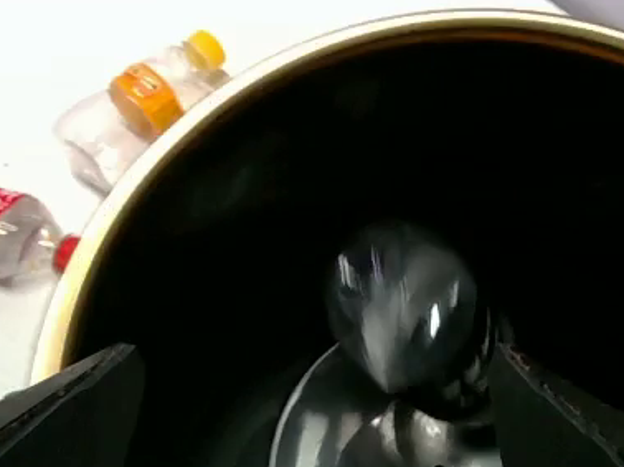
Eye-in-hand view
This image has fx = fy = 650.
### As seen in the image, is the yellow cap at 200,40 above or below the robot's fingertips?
Above.

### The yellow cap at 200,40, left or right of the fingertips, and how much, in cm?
10.9 cm to the left.

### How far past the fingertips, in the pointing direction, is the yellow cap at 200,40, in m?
0.394 m.

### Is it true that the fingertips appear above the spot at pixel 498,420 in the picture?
Yes.

